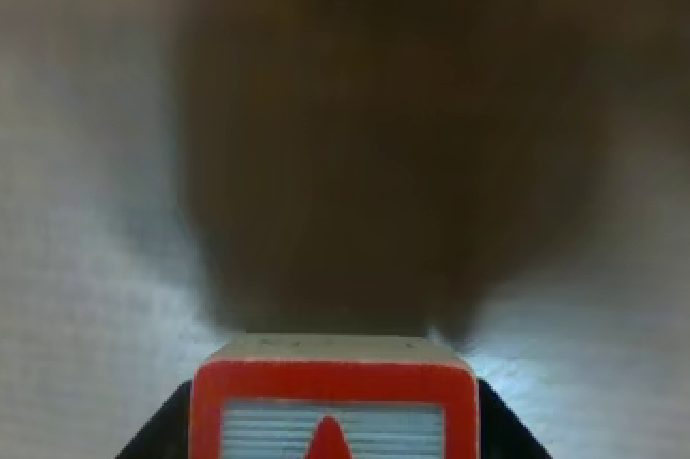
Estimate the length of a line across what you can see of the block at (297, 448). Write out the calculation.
Physical span ≈ 3.1 cm
Edge pixels: (191, 448), (477, 448)
Apparent span = 477 - 191 = 286 px
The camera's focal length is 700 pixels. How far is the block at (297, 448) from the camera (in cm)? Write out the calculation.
Depth = focal length × physical span / apparent span = 700 × 3.1 / 286 = 7.6 cm
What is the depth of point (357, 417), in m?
0.075
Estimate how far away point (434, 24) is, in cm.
8.9
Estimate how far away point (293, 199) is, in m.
0.098
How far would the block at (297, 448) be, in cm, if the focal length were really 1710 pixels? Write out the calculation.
Depth = focal length × physical span / apparent span = 1710 × 3.1 / 286 = 18.5 cm
